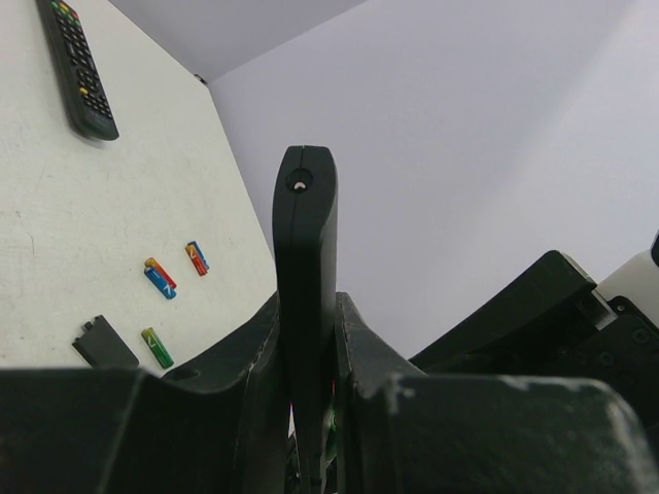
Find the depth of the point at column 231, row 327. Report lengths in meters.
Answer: 0.559 meters
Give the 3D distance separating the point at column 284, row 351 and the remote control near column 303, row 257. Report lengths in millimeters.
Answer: 33 millimeters
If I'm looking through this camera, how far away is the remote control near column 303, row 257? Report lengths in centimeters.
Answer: 8.0 centimeters
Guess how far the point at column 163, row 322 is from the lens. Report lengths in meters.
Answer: 0.422 meters
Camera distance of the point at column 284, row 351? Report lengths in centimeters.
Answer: 10.2 centimeters
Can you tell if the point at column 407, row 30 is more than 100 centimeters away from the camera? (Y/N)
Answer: N
